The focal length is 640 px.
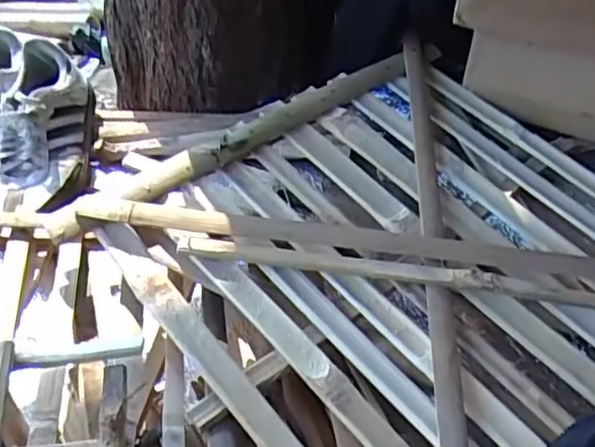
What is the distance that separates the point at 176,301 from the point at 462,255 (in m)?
0.254

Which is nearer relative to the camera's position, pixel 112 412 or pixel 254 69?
pixel 112 412

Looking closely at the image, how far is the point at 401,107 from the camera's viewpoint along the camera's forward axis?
0.798 metres

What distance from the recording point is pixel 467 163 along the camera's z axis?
2.244ft

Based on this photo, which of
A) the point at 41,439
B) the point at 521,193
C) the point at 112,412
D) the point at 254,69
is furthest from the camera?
the point at 254,69

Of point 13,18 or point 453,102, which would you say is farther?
point 13,18

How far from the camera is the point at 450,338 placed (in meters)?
0.517

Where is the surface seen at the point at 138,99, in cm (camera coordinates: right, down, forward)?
(-22.4, -17.4, 90.4)

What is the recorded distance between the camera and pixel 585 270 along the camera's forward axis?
0.573m

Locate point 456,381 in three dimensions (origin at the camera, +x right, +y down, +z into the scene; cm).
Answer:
(12.4, 12.3, 49.0)

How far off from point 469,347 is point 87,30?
2120 mm

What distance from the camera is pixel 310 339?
1.698 ft

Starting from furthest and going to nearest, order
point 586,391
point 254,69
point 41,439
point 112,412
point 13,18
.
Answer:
point 13,18 → point 254,69 → point 586,391 → point 41,439 → point 112,412

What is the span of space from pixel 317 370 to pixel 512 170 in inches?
13.24

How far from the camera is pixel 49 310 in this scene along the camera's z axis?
0.666m

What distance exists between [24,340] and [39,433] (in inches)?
8.50

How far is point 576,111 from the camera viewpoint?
0.719 metres

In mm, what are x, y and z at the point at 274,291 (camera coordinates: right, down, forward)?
(-19, 59, 549)

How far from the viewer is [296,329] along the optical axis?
52.4 centimetres

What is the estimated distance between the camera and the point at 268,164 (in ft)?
2.139

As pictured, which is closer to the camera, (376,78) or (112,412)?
(112,412)

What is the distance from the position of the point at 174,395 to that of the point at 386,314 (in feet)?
0.615

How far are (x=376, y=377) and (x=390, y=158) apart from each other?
26.4cm
